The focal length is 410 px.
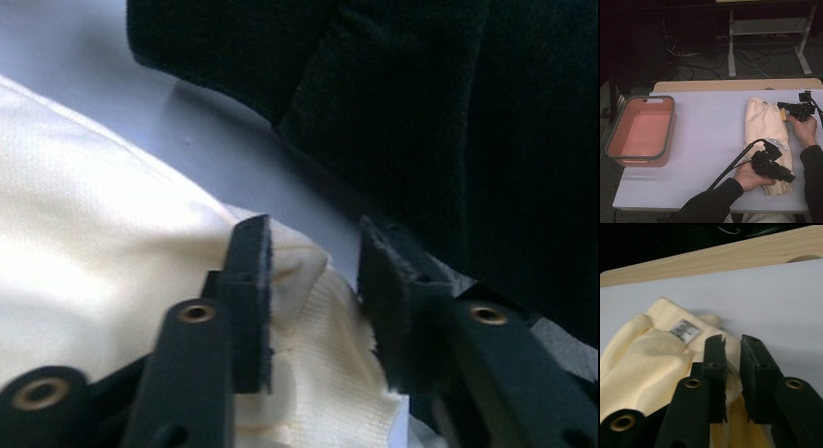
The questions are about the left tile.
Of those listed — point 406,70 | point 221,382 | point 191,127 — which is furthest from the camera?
point 191,127

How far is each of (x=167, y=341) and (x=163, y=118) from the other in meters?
0.129

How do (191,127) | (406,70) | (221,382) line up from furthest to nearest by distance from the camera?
(191,127), (406,70), (221,382)

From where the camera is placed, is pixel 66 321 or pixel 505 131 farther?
pixel 505 131

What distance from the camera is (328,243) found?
182 millimetres

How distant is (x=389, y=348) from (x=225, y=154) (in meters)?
0.121

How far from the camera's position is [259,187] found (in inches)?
6.93

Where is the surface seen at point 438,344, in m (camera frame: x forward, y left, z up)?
(0.074, -0.025, -0.022)

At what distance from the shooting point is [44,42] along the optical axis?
0.503 ft

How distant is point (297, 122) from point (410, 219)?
5.8 centimetres

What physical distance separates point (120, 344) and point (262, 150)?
116mm

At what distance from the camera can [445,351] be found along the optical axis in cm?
7.2

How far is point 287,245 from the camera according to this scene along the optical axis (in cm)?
9.8

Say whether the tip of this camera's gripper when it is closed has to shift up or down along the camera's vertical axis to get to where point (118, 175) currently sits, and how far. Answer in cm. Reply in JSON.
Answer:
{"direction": "up", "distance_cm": 1.9}

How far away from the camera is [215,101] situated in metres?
0.185

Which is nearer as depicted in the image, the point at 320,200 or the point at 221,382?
the point at 221,382

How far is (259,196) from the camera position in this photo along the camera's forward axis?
0.174m

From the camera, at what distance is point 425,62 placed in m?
0.135

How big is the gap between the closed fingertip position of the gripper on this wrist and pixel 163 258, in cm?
4.1

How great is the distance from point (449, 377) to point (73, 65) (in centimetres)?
16.8

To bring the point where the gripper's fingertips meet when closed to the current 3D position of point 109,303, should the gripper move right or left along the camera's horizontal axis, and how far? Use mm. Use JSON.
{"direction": "left", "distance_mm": 50}

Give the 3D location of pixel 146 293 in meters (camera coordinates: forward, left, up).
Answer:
(0.096, 0.037, -0.017)

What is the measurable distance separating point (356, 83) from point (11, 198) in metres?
0.107

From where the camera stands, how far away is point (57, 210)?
0.300ft

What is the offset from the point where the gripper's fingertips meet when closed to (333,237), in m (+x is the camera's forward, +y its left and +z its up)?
(0.071, -0.011, 0.001)

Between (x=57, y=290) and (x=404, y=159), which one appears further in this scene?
(x=404, y=159)

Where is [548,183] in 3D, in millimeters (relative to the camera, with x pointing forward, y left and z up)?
(159, -96, 15)
